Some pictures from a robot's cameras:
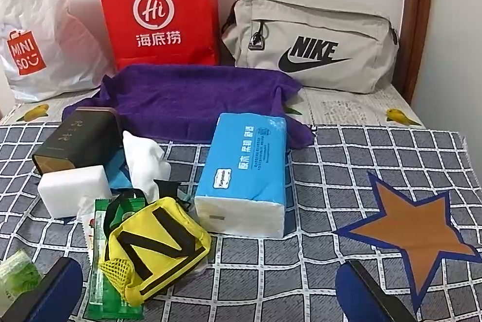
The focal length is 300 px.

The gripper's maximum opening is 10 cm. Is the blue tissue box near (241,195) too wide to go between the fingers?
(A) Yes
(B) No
(B)
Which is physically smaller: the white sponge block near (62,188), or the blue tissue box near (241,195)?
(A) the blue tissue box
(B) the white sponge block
(B)
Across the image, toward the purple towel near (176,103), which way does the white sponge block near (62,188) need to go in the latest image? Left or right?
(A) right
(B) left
(A)
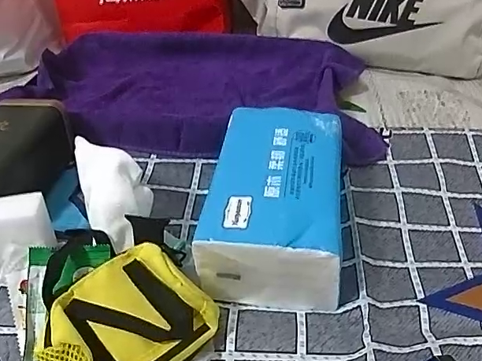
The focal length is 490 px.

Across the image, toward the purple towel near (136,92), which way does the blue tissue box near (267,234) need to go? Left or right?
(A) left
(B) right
(A)
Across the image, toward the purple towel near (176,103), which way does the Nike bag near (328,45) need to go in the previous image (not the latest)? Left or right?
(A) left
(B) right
(A)
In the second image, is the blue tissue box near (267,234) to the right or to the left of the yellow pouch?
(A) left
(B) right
(B)
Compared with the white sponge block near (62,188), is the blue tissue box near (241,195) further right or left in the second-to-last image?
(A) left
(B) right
(B)
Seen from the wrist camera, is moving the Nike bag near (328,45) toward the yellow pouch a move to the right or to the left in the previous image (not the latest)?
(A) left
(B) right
(A)
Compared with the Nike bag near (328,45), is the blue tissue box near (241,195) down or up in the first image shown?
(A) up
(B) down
(B)
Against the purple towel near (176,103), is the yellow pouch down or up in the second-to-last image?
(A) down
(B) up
(A)
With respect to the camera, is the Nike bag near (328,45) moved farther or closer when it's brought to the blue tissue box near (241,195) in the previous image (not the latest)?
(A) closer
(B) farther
(A)
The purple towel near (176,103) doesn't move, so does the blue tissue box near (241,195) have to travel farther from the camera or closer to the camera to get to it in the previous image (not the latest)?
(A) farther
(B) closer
(A)
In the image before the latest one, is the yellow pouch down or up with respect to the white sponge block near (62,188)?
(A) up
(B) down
(B)
